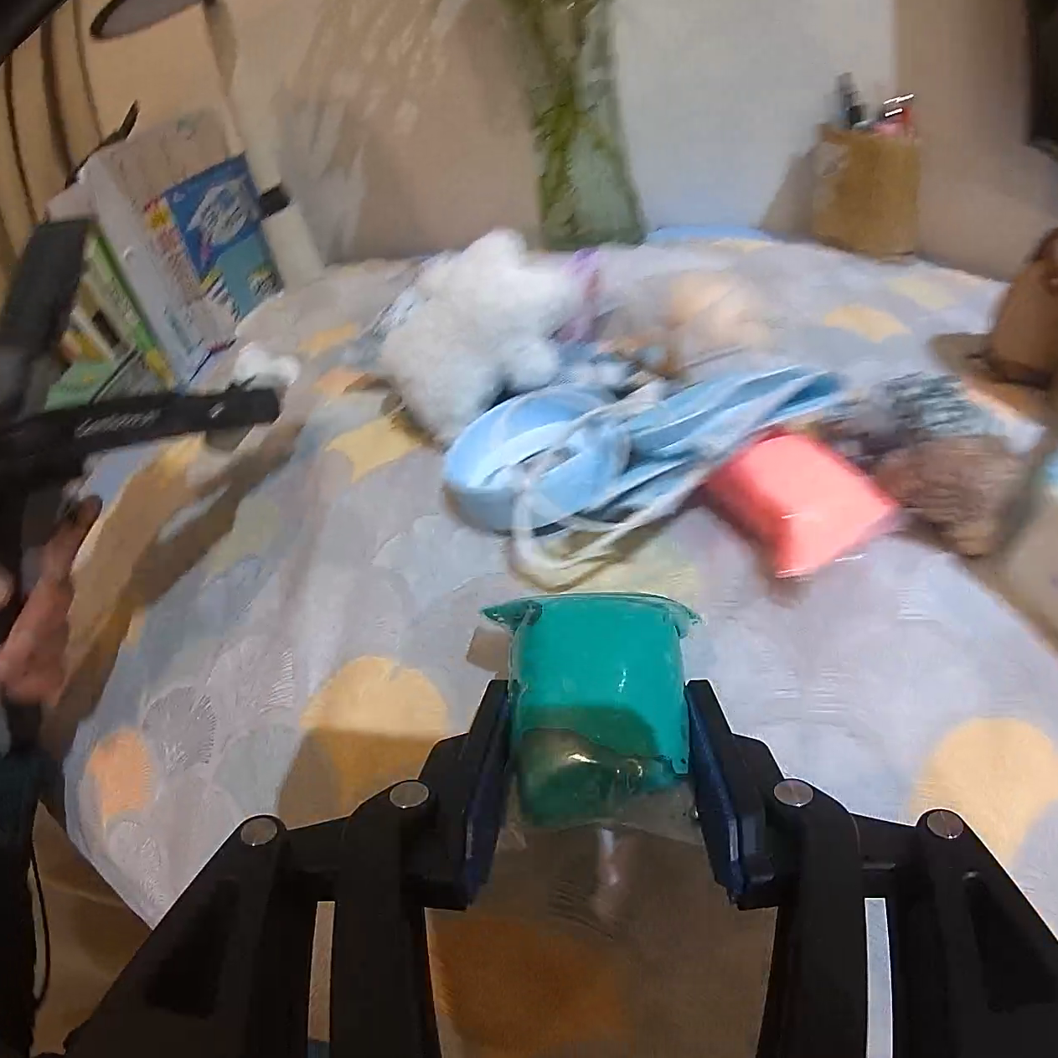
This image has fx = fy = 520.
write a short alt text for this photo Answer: a black gripper holds a shiny green packet above a cluttered table with a patterned cloth.
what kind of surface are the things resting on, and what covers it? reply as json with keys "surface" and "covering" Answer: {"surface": "table", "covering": "pale patterned cloth with yellow and orange scallop shapes"}
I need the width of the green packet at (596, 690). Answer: About 1.5 inches.
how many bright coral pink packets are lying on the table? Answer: there is one coral pink packet.
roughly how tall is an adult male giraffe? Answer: about 5 to 5.5 metres
